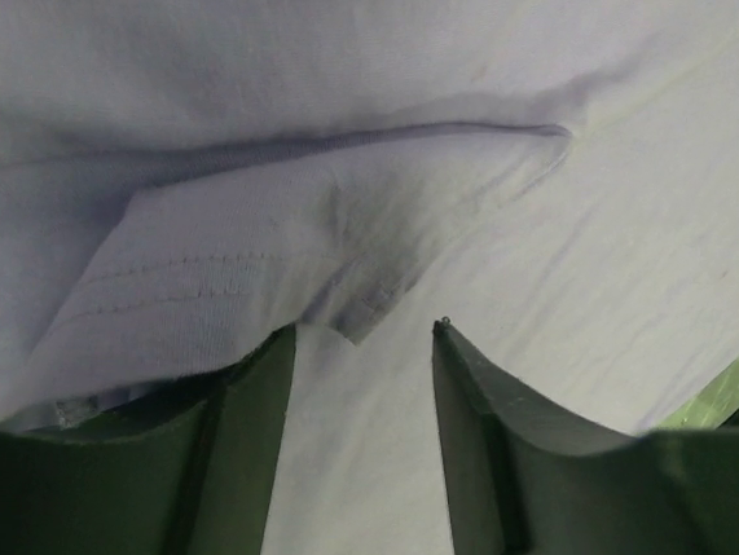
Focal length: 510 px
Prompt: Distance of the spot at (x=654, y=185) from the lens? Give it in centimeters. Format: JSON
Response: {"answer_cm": 22.3}

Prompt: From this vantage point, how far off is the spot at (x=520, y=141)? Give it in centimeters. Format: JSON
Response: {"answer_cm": 15.9}

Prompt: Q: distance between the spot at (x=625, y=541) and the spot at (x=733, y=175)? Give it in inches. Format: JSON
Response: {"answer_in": 11.4}

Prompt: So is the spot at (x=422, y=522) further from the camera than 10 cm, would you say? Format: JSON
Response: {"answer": true}

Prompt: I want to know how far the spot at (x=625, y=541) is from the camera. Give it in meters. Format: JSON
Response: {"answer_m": 0.038}

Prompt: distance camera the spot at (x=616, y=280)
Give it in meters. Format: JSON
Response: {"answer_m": 0.242}

